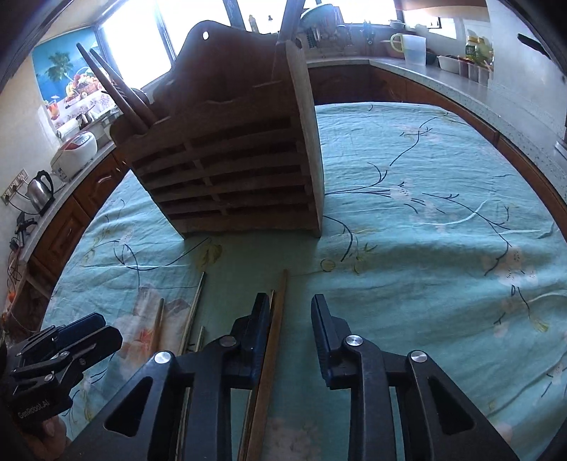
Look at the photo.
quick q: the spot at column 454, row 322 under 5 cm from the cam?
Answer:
No
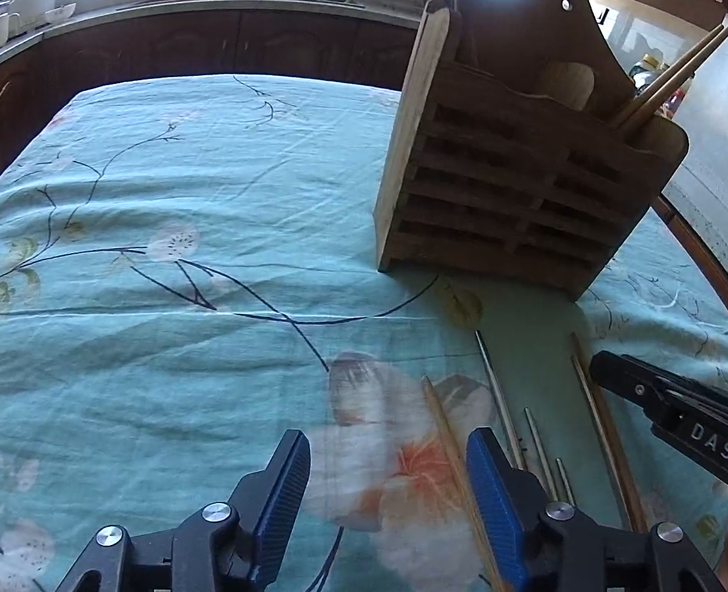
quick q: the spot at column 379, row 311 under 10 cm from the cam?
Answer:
No
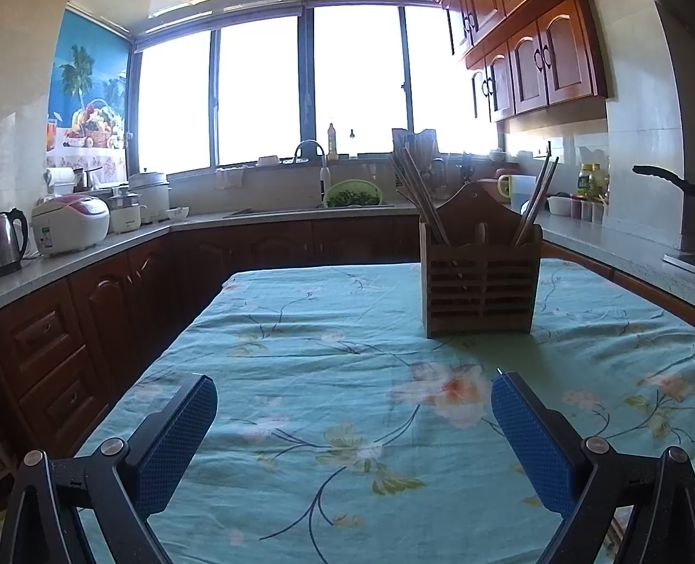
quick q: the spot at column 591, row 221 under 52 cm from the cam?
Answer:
No
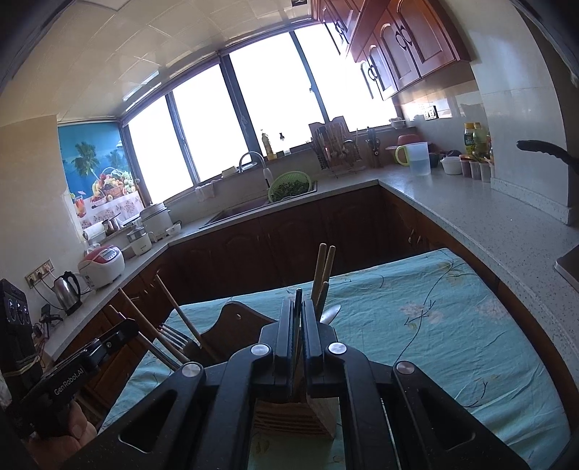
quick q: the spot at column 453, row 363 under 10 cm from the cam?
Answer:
No
